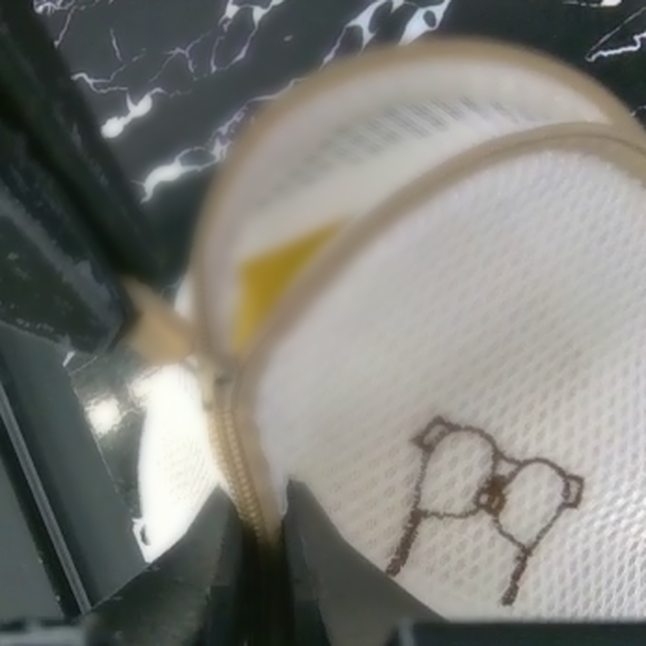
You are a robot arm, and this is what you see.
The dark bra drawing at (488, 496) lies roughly 5.5cm from the fingertips.
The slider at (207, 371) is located 4.1cm from the end effector's fingertips.
